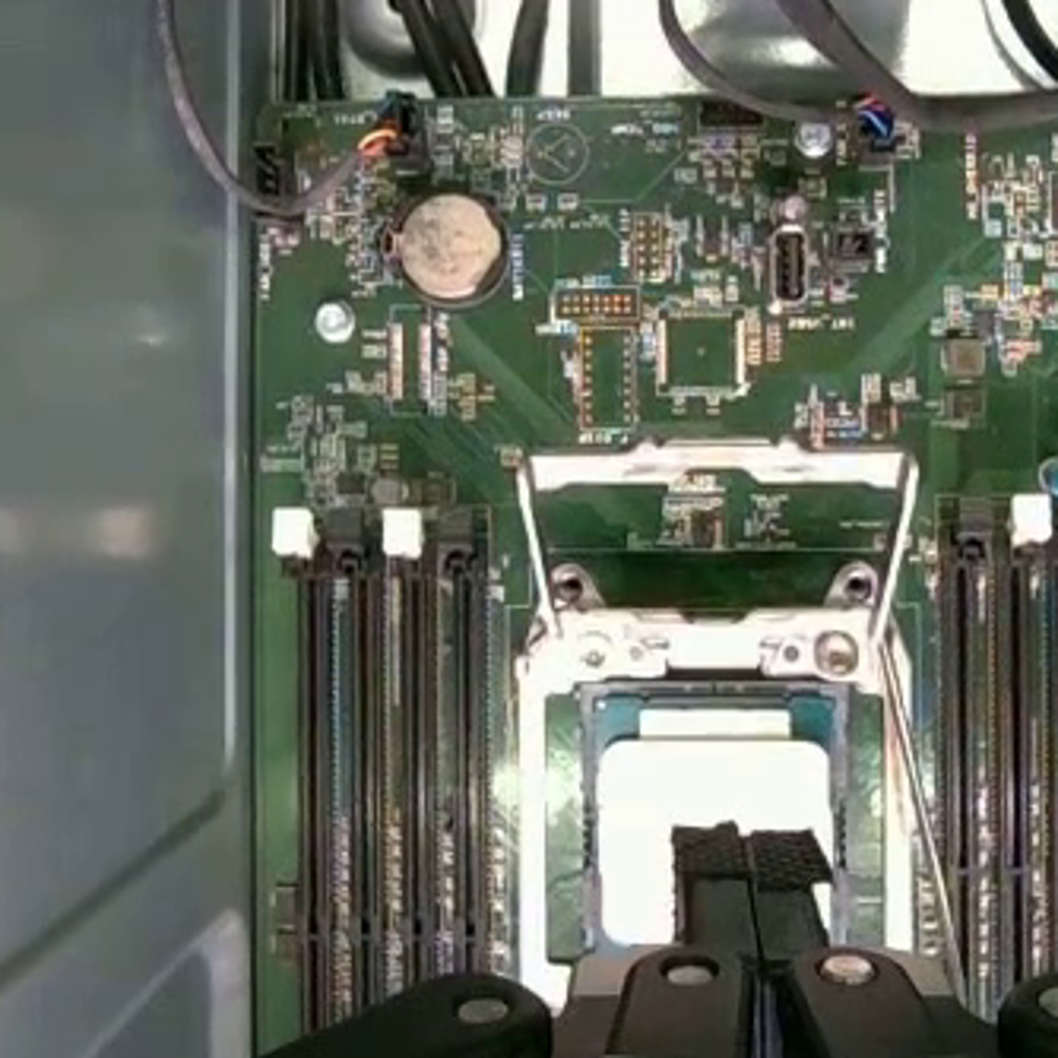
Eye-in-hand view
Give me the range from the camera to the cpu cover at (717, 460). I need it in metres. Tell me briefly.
Along the camera's viewing axis, the cpu cover at (717, 460) is 0.243 metres out.
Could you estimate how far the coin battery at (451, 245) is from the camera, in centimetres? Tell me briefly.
Relative to the camera, the coin battery at (451, 245) sits at a depth of 24.1 centimetres.
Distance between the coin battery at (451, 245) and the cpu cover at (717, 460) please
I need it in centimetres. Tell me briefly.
Going straight from the coin battery at (451, 245) to the cpu cover at (717, 460) covers 6.6 centimetres.
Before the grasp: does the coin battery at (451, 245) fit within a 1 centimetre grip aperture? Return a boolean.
false
